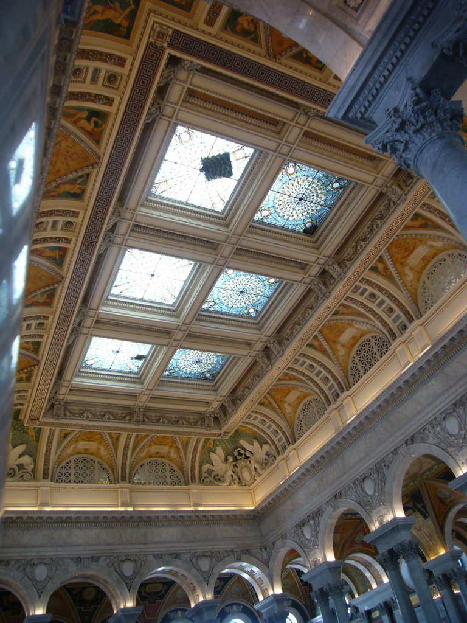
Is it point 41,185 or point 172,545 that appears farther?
point 172,545

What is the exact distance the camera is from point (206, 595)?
1402 centimetres

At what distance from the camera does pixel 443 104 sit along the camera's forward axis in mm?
4230

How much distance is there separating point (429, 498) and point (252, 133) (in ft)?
40.8

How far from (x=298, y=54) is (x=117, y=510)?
11818mm

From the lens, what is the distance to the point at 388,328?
12.2 m

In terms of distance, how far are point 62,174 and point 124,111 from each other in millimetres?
1536

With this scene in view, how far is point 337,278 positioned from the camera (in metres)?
11.3

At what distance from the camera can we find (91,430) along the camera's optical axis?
14188 mm

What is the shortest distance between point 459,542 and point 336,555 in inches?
165

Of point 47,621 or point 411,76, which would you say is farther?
point 47,621

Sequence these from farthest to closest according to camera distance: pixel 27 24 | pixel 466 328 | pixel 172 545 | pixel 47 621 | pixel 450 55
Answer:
pixel 172 545, pixel 47 621, pixel 466 328, pixel 450 55, pixel 27 24

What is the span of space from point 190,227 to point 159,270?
5.30ft

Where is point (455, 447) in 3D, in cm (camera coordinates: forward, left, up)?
(988, -419, -257)

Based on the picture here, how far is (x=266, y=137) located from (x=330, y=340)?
6.45m

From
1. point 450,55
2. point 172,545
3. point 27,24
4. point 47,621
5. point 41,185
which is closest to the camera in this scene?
point 27,24

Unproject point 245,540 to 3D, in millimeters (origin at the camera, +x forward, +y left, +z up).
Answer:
(15406, -350, -6756)

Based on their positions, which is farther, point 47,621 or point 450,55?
point 47,621

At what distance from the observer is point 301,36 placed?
5223mm

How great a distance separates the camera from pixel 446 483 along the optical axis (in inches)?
607

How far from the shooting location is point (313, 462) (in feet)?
44.8

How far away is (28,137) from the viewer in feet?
5.39

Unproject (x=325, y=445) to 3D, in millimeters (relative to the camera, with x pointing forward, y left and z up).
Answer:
(13109, -2313, -3367)
